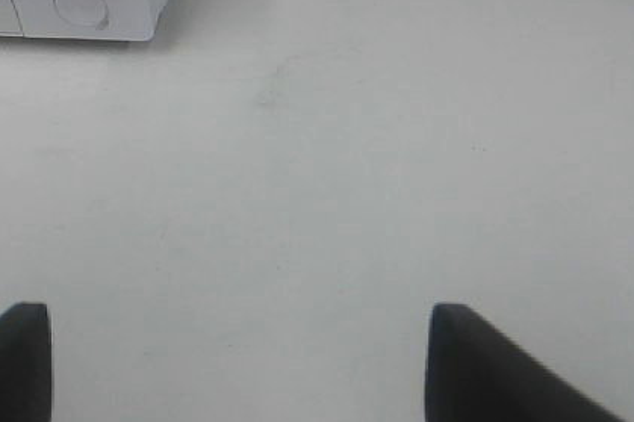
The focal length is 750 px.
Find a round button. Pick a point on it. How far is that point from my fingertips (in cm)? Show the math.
Where the fingertips would meet: pixel (242, 355), depth ~ 12.0 cm
Round button: pixel (80, 6), depth ~ 50.8 cm
Forward = object depth - fingertip depth = 50.8 - 12.0 = 38.8 cm
Right of the fingertips ~ -10.8 cm
Down from the fingertips ~ -13.3 cm
Total distance = sqrt(forward**2 + right**2 + down**2) = sqrt(38.8**2 + (-10.8)**2 + (-13.3)**2) = 42.4 cm
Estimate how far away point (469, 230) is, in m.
0.42
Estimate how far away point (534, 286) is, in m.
0.40
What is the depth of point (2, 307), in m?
0.40
